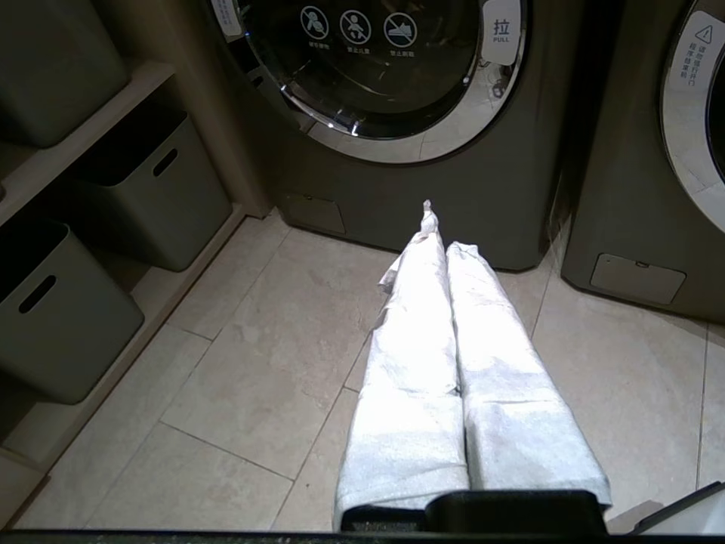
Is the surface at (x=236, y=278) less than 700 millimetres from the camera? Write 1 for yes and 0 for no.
0
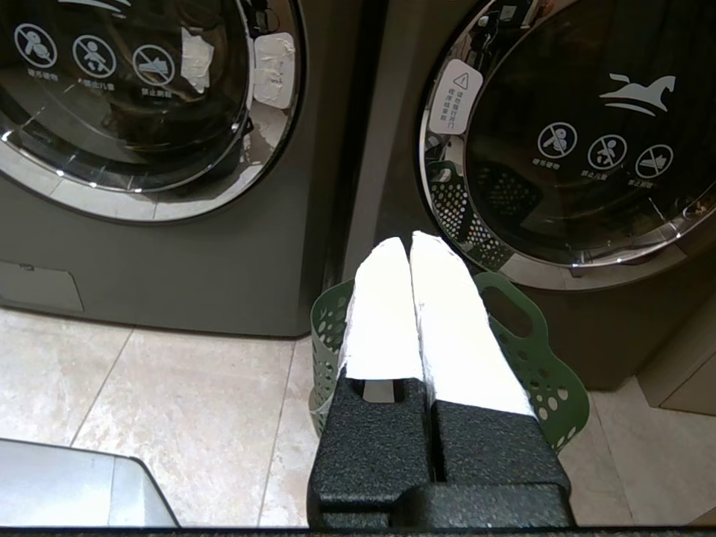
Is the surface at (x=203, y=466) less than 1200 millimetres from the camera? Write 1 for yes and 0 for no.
1
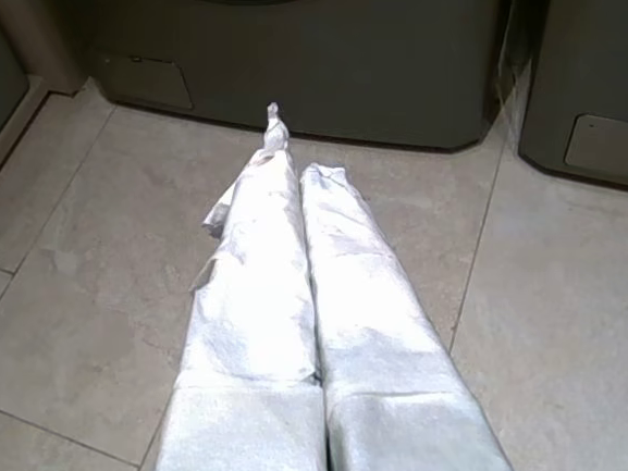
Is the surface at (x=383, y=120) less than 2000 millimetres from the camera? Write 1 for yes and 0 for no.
1
